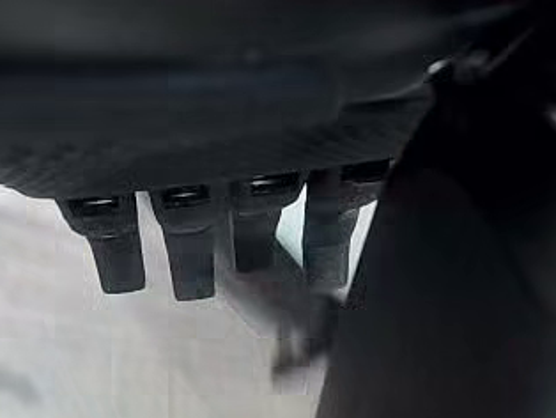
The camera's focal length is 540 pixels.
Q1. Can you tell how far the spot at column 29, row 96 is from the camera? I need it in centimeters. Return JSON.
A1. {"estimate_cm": 5.7}

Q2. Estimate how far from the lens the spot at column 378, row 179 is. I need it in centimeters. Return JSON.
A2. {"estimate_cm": 11.0}

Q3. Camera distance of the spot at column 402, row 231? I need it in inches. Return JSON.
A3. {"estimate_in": 2.6}

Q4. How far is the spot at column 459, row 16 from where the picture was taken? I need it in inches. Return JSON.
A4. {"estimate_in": 2.2}

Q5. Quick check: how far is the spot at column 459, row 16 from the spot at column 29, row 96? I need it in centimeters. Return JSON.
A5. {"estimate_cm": 4.6}

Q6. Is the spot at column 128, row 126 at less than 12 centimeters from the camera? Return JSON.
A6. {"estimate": true}

